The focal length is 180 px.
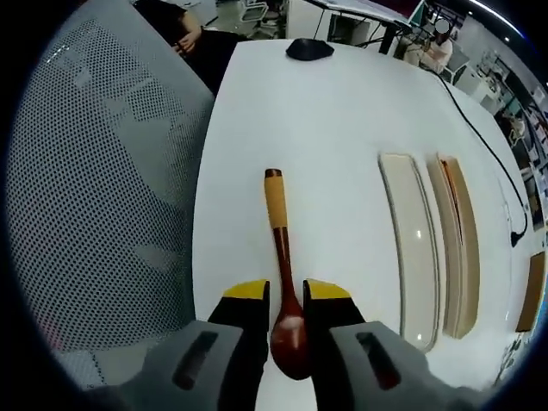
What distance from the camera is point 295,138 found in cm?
18.0

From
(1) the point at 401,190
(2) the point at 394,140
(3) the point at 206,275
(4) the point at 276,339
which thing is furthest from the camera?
(2) the point at 394,140

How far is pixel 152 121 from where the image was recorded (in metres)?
0.145

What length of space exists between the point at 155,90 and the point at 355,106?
250 millimetres

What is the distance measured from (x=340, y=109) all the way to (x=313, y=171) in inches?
4.11

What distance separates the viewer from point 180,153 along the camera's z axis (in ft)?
0.610

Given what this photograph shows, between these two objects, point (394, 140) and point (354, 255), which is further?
point (394, 140)

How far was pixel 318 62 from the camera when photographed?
0.800ft

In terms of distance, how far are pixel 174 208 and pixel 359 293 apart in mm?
194

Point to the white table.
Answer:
(342, 119)

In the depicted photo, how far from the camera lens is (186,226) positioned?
181mm

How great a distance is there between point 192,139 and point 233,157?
7.7cm

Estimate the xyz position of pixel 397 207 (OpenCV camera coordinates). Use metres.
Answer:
(0.122, 0.003, 0.151)

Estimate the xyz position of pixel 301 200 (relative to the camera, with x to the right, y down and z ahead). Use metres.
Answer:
(0.024, -0.005, 0.157)

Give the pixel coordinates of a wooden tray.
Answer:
[458, 249]

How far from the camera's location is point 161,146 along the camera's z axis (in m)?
0.160

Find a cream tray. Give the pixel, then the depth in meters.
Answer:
[413,249], 0.137 meters

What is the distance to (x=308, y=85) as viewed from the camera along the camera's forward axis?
0.215 metres

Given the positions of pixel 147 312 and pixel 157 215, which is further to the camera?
pixel 157 215

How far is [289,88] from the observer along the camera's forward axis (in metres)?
0.212

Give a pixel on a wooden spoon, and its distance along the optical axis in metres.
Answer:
(276,217), 0.146 metres
